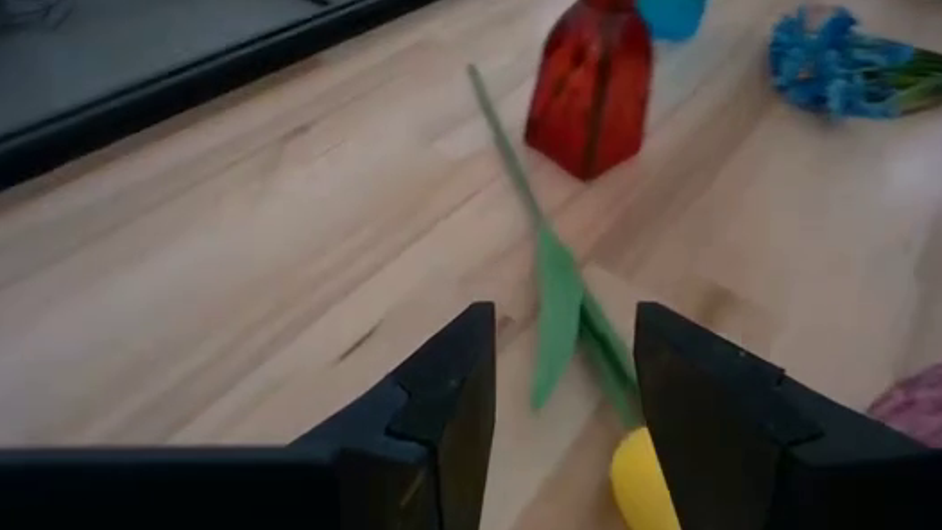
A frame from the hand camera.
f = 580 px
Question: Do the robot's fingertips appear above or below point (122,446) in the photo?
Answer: Above

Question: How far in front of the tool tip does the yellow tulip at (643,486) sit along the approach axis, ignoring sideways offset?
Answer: 45 mm

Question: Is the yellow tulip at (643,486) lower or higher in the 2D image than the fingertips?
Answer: Lower

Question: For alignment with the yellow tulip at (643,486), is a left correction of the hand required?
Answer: No

